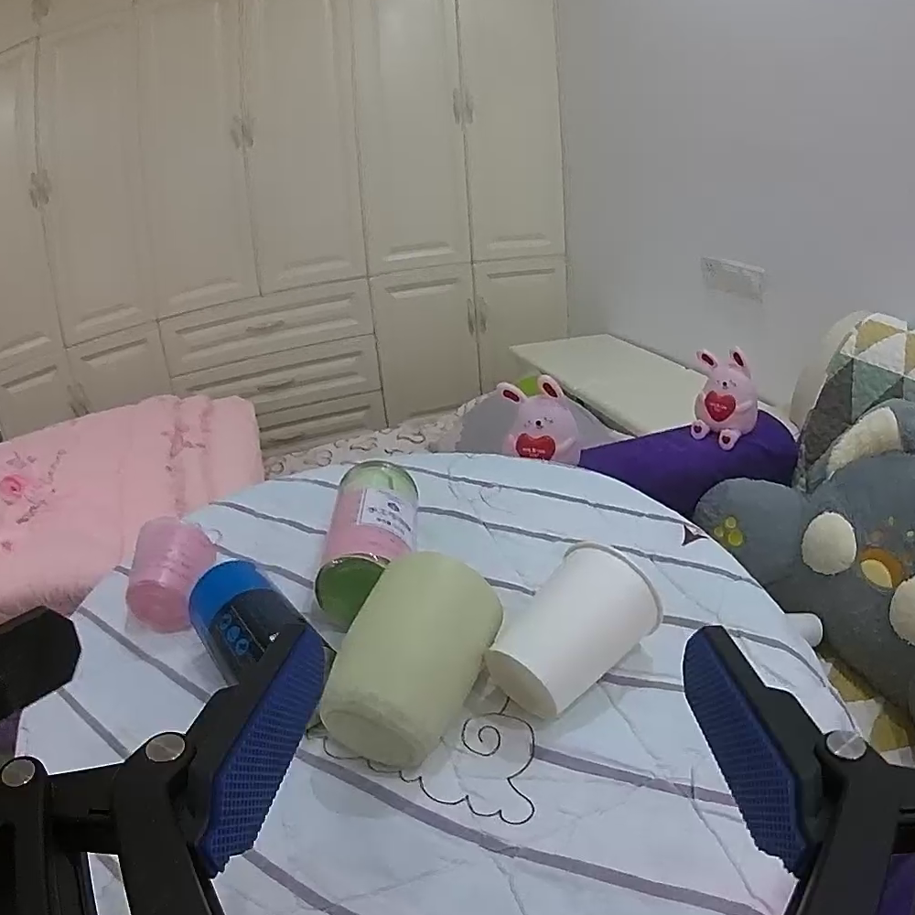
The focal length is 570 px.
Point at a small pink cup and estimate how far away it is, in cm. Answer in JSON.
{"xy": [173, 552], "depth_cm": 36.6}
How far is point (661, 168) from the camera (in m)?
1.45
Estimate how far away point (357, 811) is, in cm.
24.5
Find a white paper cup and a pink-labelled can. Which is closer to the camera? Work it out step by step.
White paper cup: at (595, 609), depth ≈ 29.8 cm
Pink-labelled can: at (371, 531), depth ≈ 36.7 cm
Comparison: 29.8 < 36.7
Answer: white paper cup
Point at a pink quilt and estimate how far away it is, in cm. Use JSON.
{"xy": [46, 510], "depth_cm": 85.4}
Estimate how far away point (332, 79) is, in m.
1.54
